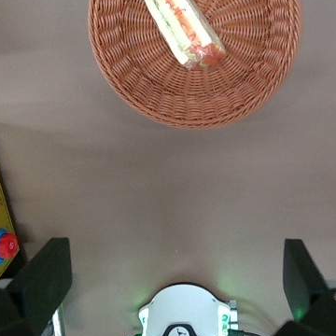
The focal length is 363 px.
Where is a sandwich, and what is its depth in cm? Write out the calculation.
Position in the image: (184, 22)
Opposite edges: (161, 33), (197, 8)
Size in pixels = sqrt((197 - 161)**2 + (33 - 8)**2) = 44 px
Real size ~ 5.5 cm
Distance from the camera = focal length * real size / size in pixels = 363 * 5.5 / 44 = 45.4 cm
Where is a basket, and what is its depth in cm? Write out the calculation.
Position in the image: (130, 77)
Opposite edges: (89, 18), (300, 18)
Size in pixels = 300 - 89 = 211 px
Real size ~ 28.9 cm
Distance from the camera = focal length * real size / size in pixels = 363 * 28.9 / 211 = 49.7 cm
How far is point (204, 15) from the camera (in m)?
0.528
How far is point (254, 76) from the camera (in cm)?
55.5
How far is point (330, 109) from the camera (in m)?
0.595
